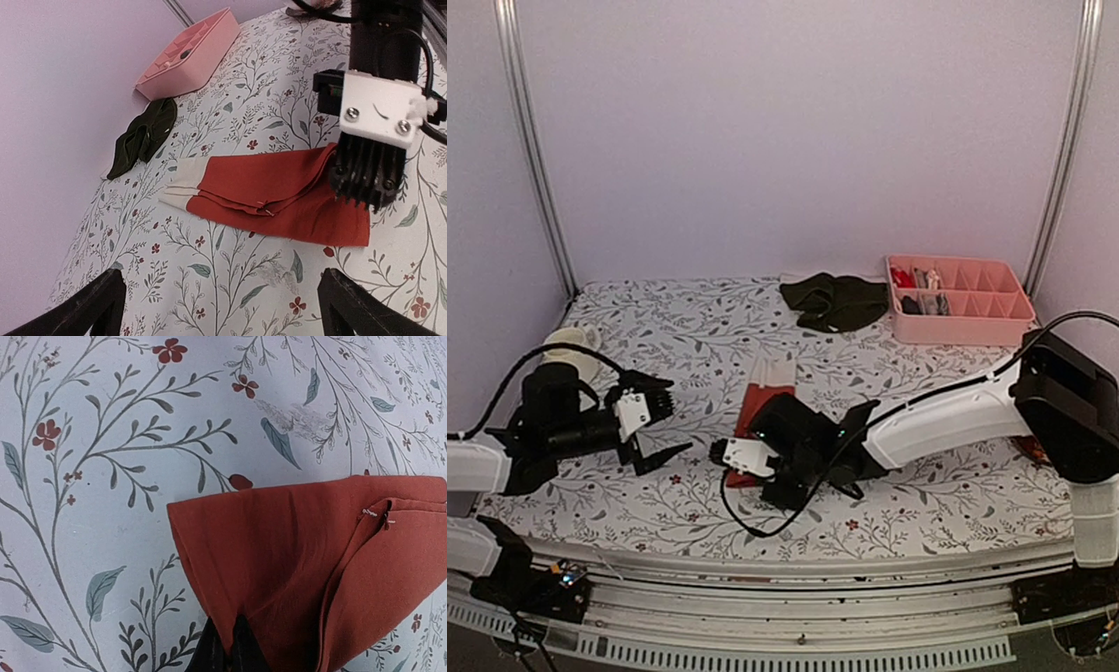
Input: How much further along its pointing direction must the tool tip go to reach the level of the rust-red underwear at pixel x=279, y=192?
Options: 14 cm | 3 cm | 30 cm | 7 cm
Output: 14 cm
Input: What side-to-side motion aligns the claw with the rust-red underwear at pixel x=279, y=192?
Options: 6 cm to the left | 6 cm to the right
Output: 6 cm to the right
